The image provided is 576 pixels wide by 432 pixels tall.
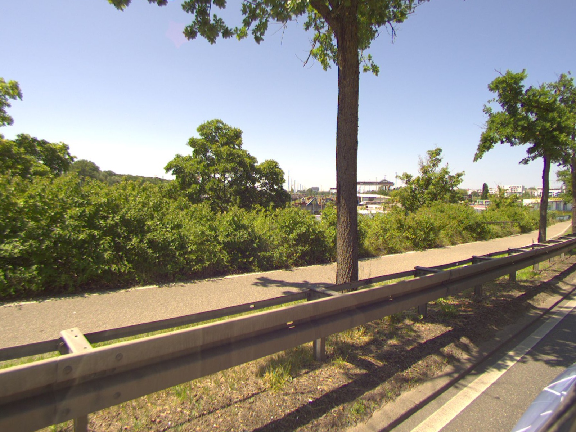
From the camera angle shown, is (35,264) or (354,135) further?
(35,264)

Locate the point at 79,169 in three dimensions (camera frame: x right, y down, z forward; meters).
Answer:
(-3.53, -0.76, 5.85)

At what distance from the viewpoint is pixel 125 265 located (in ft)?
18.1

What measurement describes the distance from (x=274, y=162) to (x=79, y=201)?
10789mm

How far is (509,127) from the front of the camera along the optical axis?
40.7 ft

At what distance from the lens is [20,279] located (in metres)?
4.70

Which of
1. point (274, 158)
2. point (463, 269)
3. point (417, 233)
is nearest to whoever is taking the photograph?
point (463, 269)

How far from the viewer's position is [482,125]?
49.5ft

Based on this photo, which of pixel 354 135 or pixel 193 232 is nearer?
pixel 354 135

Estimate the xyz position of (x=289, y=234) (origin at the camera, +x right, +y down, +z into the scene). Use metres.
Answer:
(0.02, 0.42, 8.54)

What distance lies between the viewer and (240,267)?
283 inches

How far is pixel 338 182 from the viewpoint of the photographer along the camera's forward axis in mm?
4409

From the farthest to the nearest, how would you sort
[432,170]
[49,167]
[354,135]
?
[432,170] → [49,167] → [354,135]

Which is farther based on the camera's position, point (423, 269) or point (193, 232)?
point (423, 269)

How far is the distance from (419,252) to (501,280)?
4.16 metres

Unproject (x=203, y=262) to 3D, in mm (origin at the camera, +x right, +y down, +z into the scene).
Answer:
(-1553, 812, 6468)

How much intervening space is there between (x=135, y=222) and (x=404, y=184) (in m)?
20.2

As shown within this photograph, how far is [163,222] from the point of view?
6.49 metres

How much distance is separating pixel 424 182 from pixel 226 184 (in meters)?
13.3

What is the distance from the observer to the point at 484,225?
19139mm

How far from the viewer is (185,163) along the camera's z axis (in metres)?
13.3

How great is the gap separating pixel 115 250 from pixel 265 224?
364cm

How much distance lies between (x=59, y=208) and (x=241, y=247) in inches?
143
